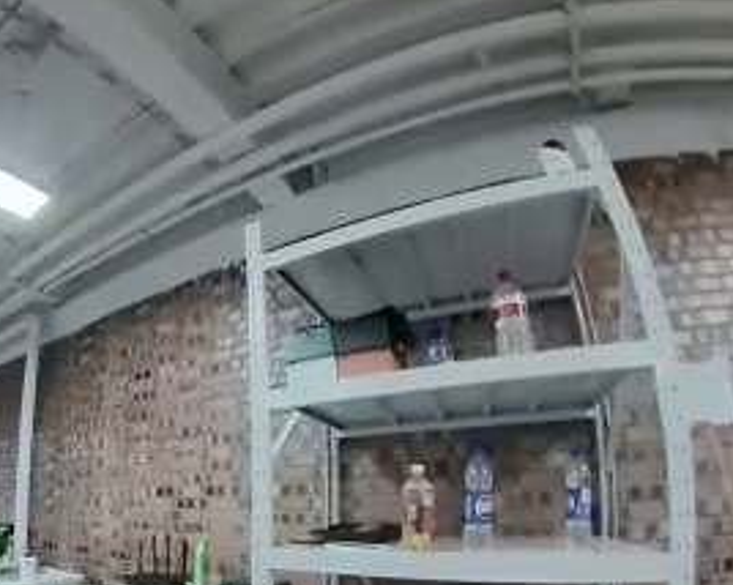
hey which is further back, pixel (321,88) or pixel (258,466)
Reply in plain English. That would be pixel (321,88).
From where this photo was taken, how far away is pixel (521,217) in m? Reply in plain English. Around 1.24 meters.
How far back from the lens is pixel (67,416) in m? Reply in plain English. 2.07 meters from the camera.
